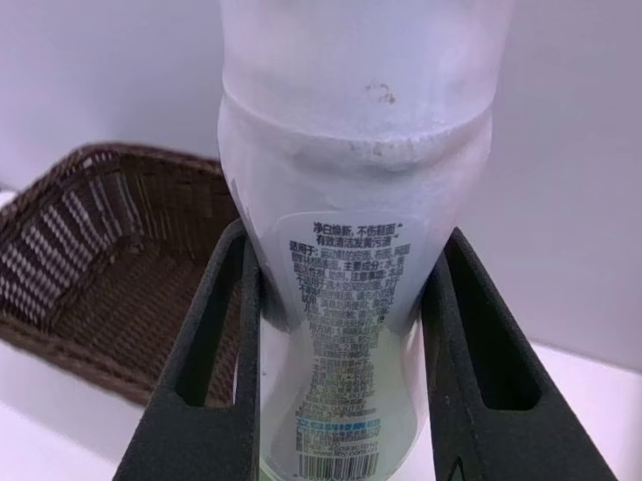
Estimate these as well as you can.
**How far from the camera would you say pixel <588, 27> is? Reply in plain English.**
Roughly 27.2 centimetres.

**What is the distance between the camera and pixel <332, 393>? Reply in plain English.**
Roughly 14.5 centimetres from the viewpoint.

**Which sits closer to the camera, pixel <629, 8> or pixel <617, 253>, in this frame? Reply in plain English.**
The nearer one is pixel <629, 8>.

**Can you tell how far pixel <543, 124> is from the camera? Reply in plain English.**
Close to 31.1 centimetres.

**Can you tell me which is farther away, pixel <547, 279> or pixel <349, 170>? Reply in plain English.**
Pixel <547, 279> is the more distant one.

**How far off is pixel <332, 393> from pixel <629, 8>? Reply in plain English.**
Estimated: 22.6 centimetres.

